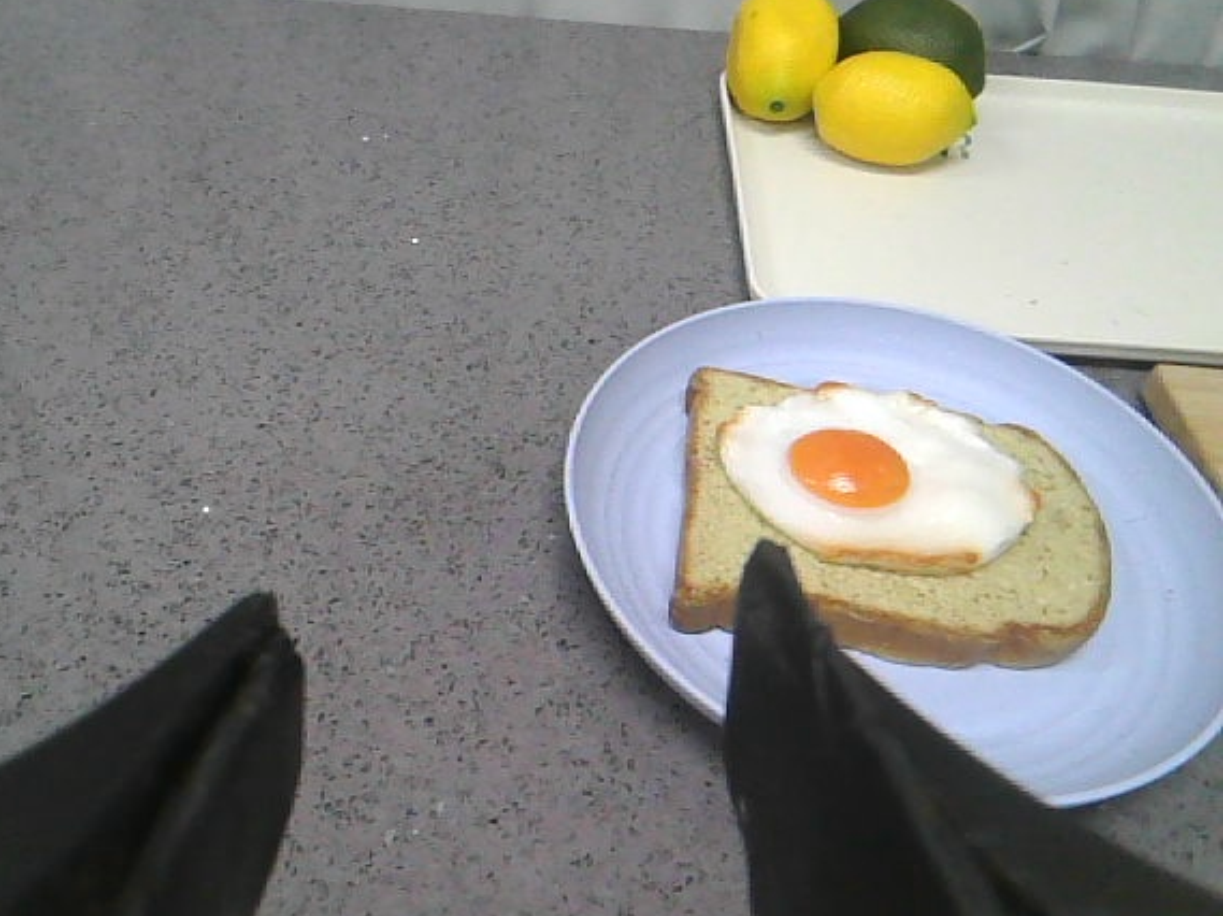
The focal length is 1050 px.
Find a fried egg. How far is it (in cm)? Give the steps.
Position in the image: (890, 480)
Edge pixels: (720, 456), (1035, 499)
Size in pixels = √((1035 - 720)² + (499 - 456)²) = 318 px
Real size ≈ 10.5 cm
Distance from the camera = focal length × real size / size in pixels = 1050 × 10.5 / 318 = 34.7 cm
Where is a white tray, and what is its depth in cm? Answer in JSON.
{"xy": [1067, 237], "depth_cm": 54.2}
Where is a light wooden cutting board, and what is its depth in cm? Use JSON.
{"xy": [1183, 394], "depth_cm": 42.9}
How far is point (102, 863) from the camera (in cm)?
7.2
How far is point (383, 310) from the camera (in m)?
0.472
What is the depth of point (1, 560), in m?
0.359
